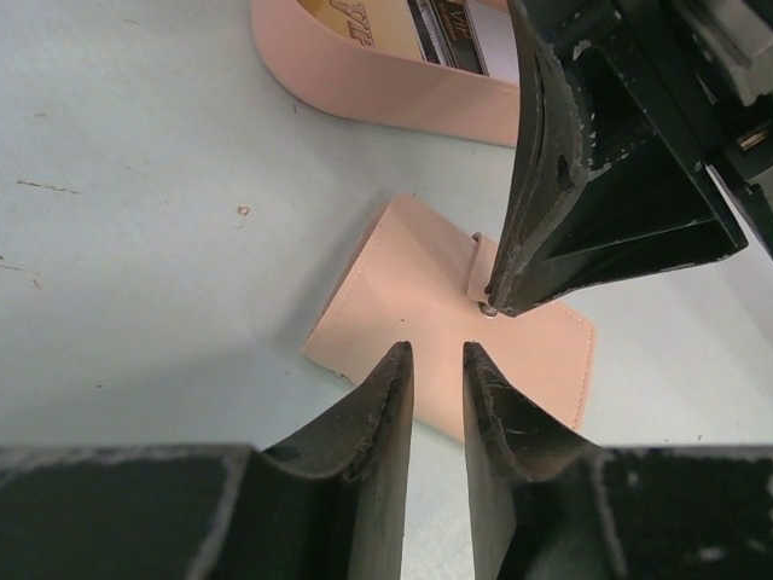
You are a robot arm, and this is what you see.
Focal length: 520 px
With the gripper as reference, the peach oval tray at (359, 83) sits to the left.
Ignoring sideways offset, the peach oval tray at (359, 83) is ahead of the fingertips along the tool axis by 11 centimeters.
